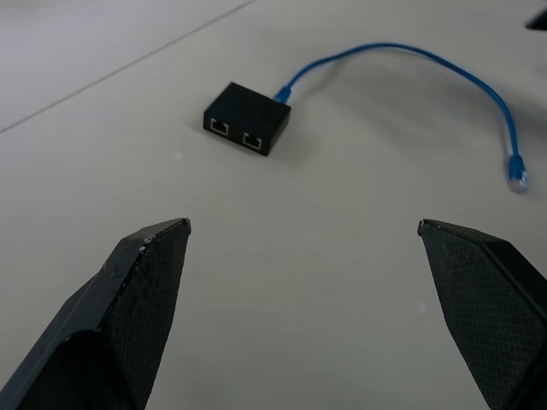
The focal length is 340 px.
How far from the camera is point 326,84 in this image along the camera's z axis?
0.274 meters

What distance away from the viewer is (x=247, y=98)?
0.793ft

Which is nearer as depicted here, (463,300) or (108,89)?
(463,300)

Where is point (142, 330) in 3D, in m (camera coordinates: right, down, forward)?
(-0.026, 0.025, 0.067)

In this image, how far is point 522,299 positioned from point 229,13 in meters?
0.342

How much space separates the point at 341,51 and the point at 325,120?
98 millimetres

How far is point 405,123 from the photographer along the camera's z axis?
265mm

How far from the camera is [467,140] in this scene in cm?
26.6

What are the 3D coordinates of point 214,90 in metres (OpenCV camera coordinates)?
(-0.044, -0.088, 0.253)

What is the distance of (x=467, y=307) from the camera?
0.245 feet

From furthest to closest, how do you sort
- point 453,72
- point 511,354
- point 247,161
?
point 453,72
point 247,161
point 511,354

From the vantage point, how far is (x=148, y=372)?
0.069 m

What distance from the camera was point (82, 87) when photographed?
0.790 feet

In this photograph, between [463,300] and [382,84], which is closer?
[463,300]

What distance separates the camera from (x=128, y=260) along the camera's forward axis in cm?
6.8

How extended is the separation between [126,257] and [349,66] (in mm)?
280

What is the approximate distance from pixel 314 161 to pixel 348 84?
0.315ft

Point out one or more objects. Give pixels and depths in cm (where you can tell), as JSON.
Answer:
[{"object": "box", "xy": [246, 131], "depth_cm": 22.3}, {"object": "cable", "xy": [400, 46]}]
